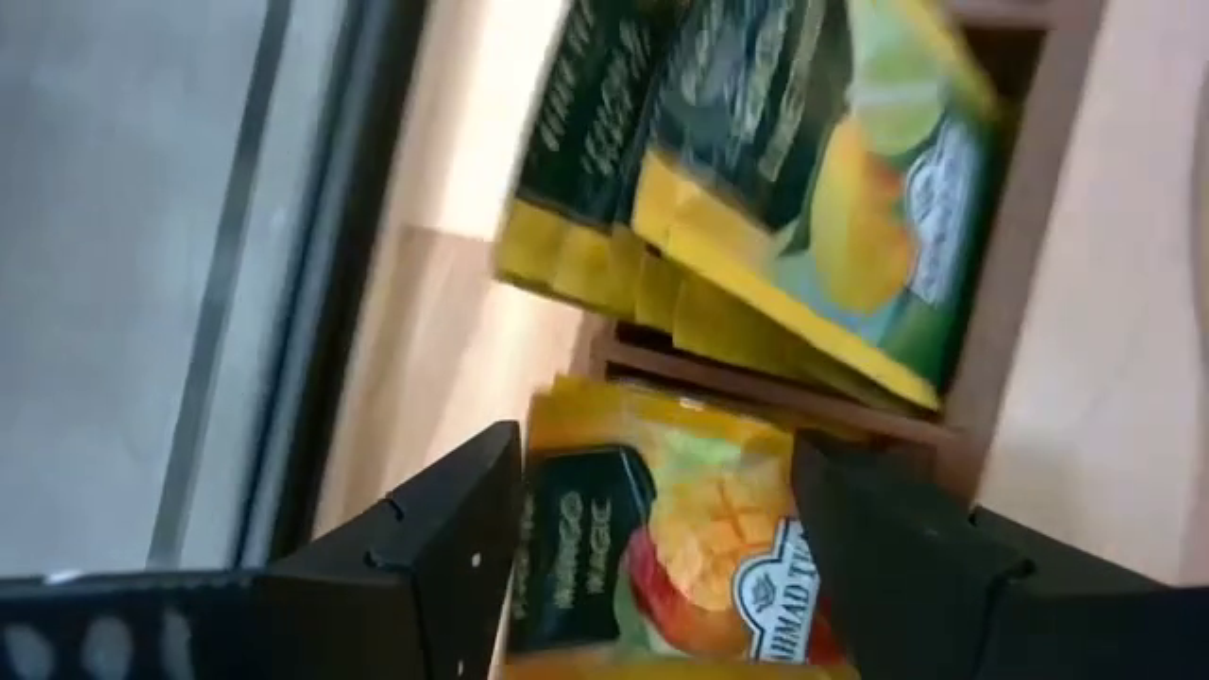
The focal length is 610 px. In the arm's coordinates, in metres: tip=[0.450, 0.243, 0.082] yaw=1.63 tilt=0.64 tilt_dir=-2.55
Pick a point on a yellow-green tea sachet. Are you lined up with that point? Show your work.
Yellow-green tea sachet: pixel (650, 548)
Going straight down, the gripper lands at: (666, 452)
Error right in the picture ~ -0.002 m
Error up in the picture ~ -0.016 m
Picture right, in the arm's axes = (cos(yaw), sin(yaw)) = (cos(1.63), sin(1.63)) = (-0.059, 0.998)
Picture up, in the arm's axes = (-sin(yaw), cos(yaw)) = (-0.998, -0.059)
Move = error right * picture right + error up * picture up = -0.002 * (-0.059, 0.998) + (-0.016) * (-0.998, -0.059) = (0.016, -0.001) m
Target = tip + move = (0.450, 0.243) + (0.016, -0.001) = (0.466, 0.242) m
Distance to move = sqrt(0.016**2 + (-0.001)**2) = 0.016 m
Lined up (within 0.02 m)? 0.016 < 0.02, so yes
